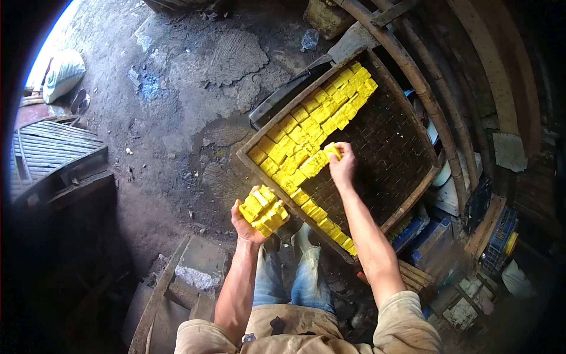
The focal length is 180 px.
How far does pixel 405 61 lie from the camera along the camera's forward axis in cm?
41.6

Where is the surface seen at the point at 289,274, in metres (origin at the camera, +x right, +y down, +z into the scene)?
(-0.002, 0.731, 1.259)

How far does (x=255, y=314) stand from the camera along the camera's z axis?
0.420 meters

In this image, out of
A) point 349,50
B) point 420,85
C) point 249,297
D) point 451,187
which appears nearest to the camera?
point 249,297

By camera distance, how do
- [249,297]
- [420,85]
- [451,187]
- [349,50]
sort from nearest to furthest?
[249,297]
[420,85]
[349,50]
[451,187]

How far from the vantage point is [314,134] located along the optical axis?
0.518 m

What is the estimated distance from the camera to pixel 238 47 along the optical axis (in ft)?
2.670

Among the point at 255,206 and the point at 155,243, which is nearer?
the point at 255,206

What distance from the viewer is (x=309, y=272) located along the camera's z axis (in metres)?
0.663

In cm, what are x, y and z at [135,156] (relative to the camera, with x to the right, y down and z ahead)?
(-97.7, -14.1, 83.9)

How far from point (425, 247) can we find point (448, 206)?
0.350 metres

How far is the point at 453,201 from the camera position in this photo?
70.1 cm

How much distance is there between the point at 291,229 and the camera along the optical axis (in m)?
1.136

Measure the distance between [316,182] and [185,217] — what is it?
0.910 metres

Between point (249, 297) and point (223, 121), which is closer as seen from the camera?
point (249, 297)

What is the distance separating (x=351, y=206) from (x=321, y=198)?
17.5 centimetres

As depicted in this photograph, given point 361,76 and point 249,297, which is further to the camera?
point 361,76

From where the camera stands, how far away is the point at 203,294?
27.63 inches

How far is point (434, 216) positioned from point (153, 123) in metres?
2.100

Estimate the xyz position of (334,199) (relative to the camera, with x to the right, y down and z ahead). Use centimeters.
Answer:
(15.0, 6.7, 58.5)

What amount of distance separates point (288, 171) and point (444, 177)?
1.006 m

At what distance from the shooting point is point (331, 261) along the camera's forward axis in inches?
51.29

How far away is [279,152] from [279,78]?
626mm
